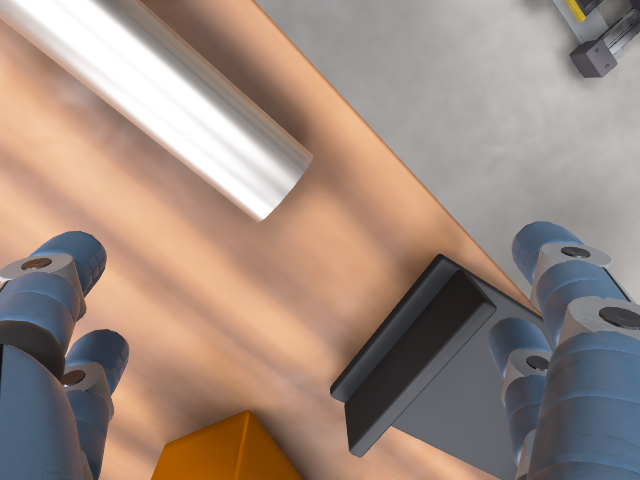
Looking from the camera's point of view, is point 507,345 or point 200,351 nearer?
point 507,345

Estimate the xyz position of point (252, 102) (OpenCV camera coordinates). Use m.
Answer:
(-0.026, -0.053, 0.149)

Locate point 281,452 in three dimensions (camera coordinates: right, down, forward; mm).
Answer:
(-23, 130, 237)

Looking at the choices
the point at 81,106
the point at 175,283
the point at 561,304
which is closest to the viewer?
the point at 561,304

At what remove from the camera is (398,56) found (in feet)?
2.856

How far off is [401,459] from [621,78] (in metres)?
1.051

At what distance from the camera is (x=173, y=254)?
0.190 meters

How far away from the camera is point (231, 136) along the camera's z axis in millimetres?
137

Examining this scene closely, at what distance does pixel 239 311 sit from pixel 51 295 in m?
0.118

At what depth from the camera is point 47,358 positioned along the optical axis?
0.073 metres

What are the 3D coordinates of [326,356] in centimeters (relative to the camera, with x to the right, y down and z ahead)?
(0.4, 6.4, 21.5)

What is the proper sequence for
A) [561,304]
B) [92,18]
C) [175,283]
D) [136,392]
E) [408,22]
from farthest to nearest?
[408,22], [136,392], [175,283], [92,18], [561,304]

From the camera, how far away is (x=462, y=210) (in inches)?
39.66

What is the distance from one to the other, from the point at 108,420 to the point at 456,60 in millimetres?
964

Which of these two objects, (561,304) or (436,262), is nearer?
(561,304)

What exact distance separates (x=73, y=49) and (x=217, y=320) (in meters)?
0.133

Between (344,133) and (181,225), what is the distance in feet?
0.287

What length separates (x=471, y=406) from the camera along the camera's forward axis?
220mm

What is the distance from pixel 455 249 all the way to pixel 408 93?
31.41 inches

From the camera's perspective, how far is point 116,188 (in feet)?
0.583

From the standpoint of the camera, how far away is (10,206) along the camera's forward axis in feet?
0.589

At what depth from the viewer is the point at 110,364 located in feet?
0.411

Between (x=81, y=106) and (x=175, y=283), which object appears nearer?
(x=81, y=106)
